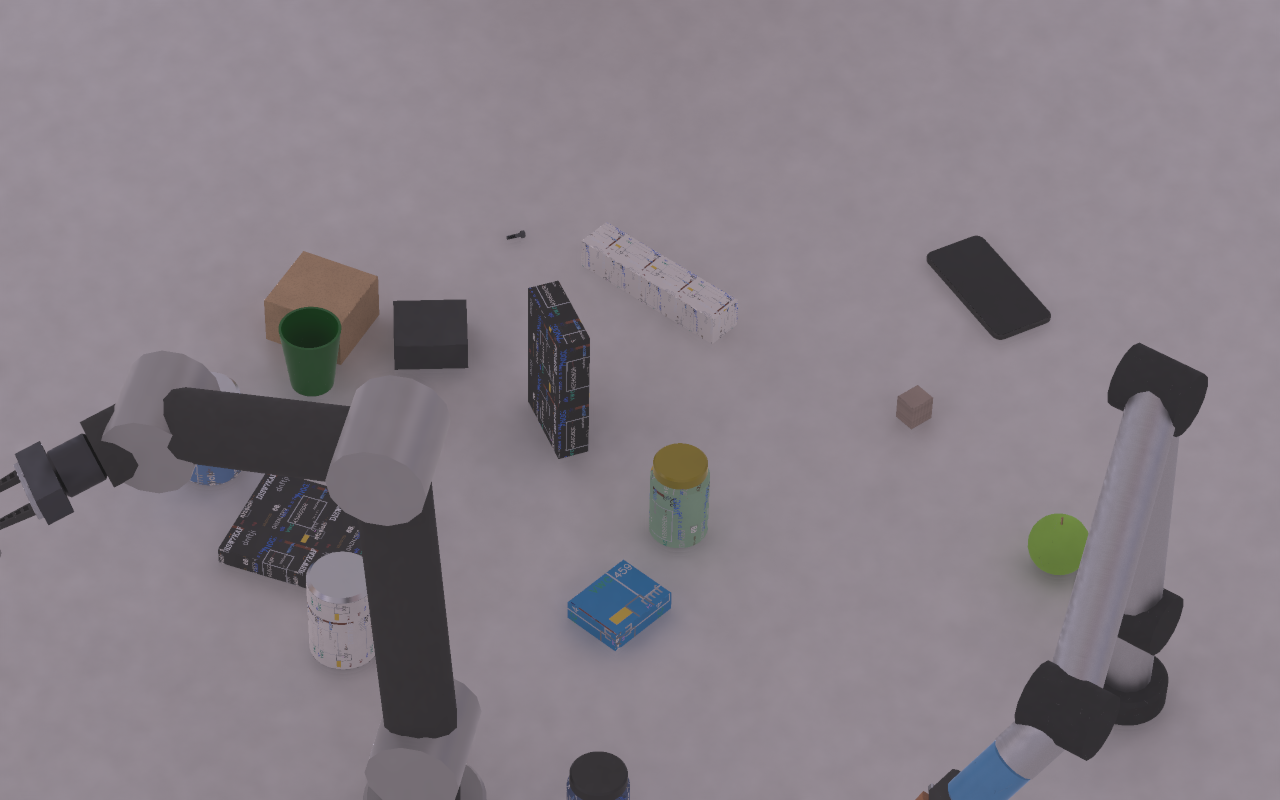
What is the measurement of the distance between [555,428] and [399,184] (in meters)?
0.484

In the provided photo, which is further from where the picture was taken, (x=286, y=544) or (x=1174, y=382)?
(x=286, y=544)

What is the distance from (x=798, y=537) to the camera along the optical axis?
4.601 m

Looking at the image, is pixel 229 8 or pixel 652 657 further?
pixel 229 8

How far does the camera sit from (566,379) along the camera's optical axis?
4.597 metres

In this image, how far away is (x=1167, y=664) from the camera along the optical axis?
4.479 m

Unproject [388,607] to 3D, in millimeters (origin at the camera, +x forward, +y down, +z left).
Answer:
(4045, 197, 239)

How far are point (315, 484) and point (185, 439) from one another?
0.534 m

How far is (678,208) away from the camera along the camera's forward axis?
16.333 feet

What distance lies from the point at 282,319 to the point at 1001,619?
0.866m

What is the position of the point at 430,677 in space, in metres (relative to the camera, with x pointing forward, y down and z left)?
(4.117, 0.269, 0.203)

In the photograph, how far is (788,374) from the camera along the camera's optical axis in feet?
15.690

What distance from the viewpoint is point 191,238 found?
4925 millimetres

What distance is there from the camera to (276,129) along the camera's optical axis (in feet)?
16.619

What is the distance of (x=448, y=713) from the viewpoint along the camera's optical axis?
4170mm

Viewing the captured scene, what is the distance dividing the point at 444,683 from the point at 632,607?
39.8 centimetres

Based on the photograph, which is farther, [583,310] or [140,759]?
[583,310]

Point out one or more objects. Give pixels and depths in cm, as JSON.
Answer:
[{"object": "block", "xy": [914, 407], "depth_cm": 470.1}, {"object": "box", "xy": [326, 293], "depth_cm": 477.4}]
